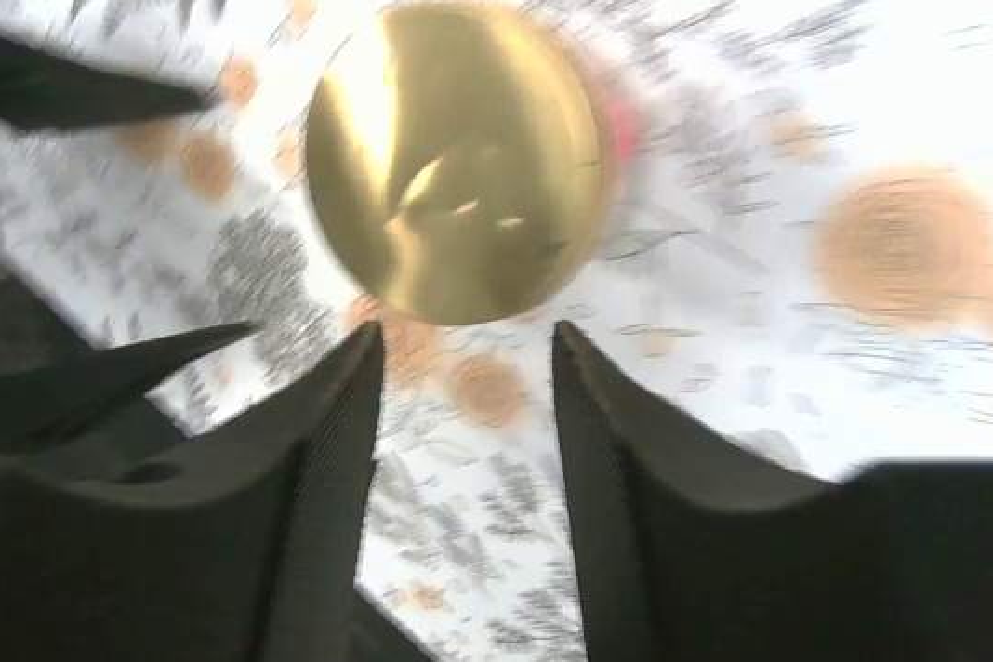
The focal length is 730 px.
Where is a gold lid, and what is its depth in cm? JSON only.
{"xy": [462, 173], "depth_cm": 17.9}
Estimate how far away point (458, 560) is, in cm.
28.5
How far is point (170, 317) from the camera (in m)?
0.33
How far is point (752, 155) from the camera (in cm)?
21.3
